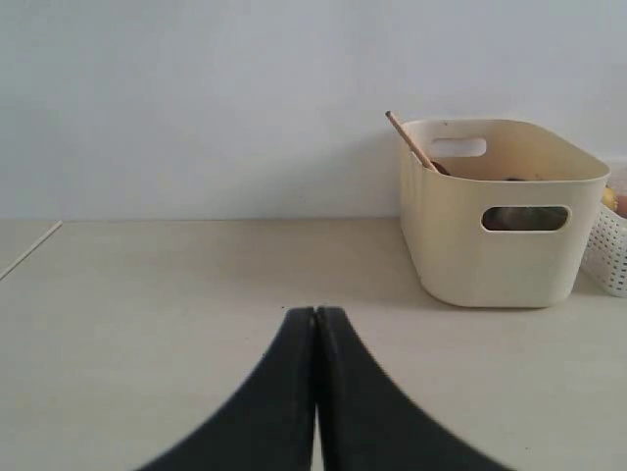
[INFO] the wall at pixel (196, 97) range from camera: 24.4 in
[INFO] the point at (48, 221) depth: 27.3 in
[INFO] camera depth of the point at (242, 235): 25.6 in
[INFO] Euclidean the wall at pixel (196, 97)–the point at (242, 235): 7.4 in
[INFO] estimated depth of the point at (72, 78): 23.9 in
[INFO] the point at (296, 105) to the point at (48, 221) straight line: 15.4 in
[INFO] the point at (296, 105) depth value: 24.7 in
